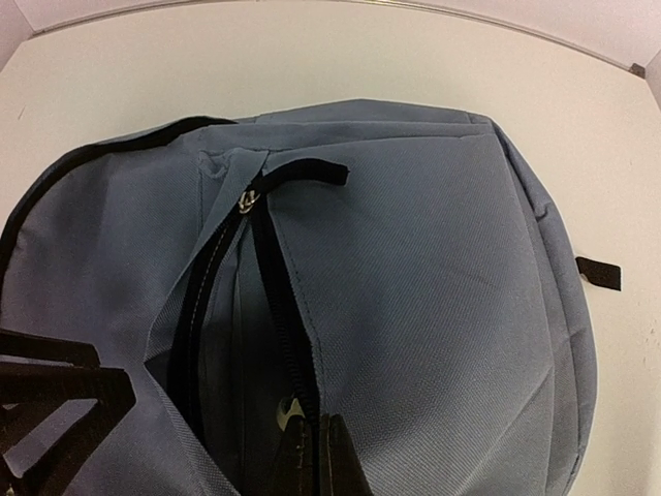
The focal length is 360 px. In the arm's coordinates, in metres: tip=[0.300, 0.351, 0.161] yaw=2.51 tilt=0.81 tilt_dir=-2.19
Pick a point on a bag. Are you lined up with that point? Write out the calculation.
Bag: at (345, 276)
Spot straight below the gripper: (330, 412)
Offset right in the image ≈ 0.007 m
Offset up in the image ≈ 0.058 m
Image right, in the arm's axes = (cos(yaw), sin(yaw)) = (cos(2.51), sin(2.51)) = (-0.807, 0.590)
Image up, in the arm's axes = (-sin(yaw), cos(yaw)) = (-0.590, -0.807)
Move = offset right × image right + offset up × image up = 0.007 × (-0.807, 0.590) + 0.058 × (-0.590, -0.807) = (-0.040, -0.043) m
Target = tip + move = (0.300, 0.351) + (-0.040, -0.043) = (0.260, 0.308) m
Distance to move = √((-0.040)² + (-0.043)²) = 0.059 m
Lined up (within 0.02 m)? 0.059 ≥ 0.02, so no
